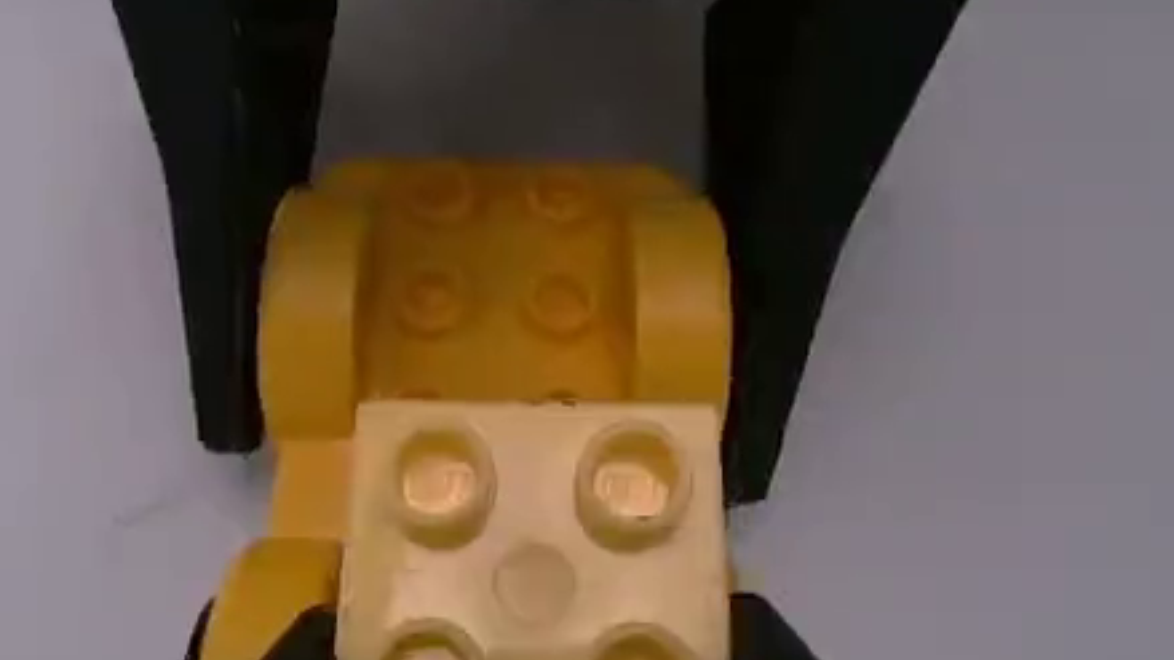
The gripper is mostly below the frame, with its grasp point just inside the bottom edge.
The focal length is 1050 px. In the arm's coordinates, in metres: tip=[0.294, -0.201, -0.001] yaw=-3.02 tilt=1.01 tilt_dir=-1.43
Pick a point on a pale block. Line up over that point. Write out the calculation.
Pale block: pixel (533, 565)
Going straight down, the gripper lands at: (536, 658)
Error right in the picture ≈ 0.001 m
Error up in the picture ≈ 0.005 m
Picture right, in the arm's axes = (cos(yaw), sin(yaw)) = (cos(-3.02), sin(-3.02)) = (-0.993, -0.121)
Picture up, in the arm's axes = (-sin(yaw), cos(yaw)) = (0.121, -0.993)
Move = error right · picture right + error up · picture up = 0.001 · (-0.993, -0.121) + 0.005 · (0.121, -0.993) = (0.000, -0.005) m
New position = tip + move = (0.294, -0.201) + (0.000, -0.005) = (0.294, -0.206) m
Length of the move = √(0.000² + (-0.005)²) = 0.005 m
Lined up before the move (within 0.02 m)? 0.005 < 0.02, so yes
